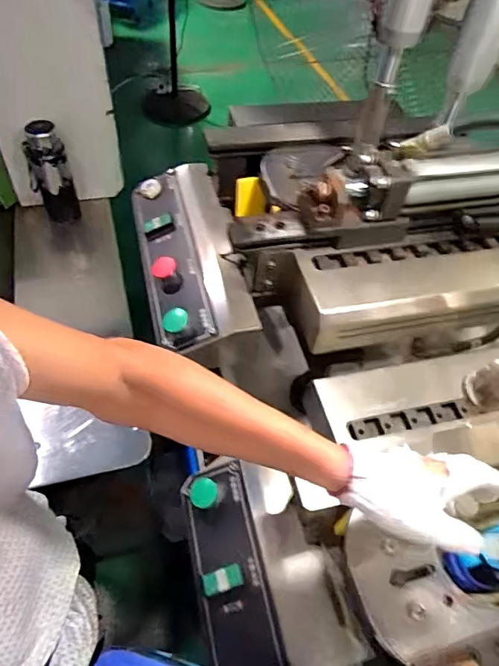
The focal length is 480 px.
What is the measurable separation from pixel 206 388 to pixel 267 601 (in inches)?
13.07

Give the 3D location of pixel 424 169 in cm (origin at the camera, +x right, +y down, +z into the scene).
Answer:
(24.1, -22.5, 65.4)

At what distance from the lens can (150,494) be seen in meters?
1.238

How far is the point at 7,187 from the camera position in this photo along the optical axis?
1.194 metres

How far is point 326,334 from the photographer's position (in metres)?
0.648

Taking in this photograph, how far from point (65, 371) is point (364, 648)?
1.571 ft

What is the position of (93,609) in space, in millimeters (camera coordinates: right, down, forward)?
(-182, 321, 553)

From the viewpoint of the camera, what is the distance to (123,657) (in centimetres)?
33.1

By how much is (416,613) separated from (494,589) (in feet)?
0.475

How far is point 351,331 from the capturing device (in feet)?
2.160

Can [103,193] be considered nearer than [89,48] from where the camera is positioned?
No

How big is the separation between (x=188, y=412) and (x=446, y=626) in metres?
0.350

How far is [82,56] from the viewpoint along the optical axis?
1.010 metres

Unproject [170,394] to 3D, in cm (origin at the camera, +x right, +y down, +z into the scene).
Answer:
(-7.1, 5.6, 43.0)

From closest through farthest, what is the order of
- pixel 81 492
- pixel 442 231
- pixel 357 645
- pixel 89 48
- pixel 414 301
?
pixel 357 645, pixel 414 301, pixel 442 231, pixel 89 48, pixel 81 492

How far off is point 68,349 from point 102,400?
0.058m

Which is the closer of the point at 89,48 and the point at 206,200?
the point at 206,200

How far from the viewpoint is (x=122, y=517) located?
1.238 metres

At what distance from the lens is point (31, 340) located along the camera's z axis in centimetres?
36.0

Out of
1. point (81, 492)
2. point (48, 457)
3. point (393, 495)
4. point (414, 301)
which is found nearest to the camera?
point (393, 495)

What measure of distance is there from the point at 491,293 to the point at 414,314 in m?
0.117

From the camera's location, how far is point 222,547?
62.9cm

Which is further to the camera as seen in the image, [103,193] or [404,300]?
[103,193]
